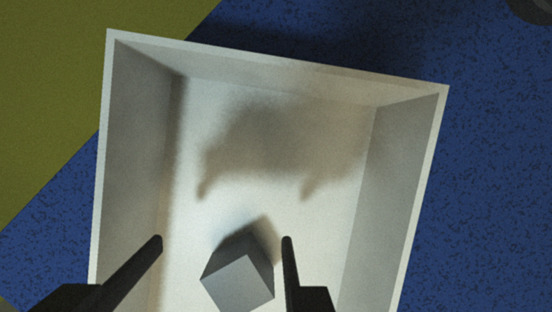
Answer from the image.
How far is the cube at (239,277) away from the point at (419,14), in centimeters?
28.2
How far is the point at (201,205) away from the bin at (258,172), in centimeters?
6.5
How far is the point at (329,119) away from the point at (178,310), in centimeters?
24.8
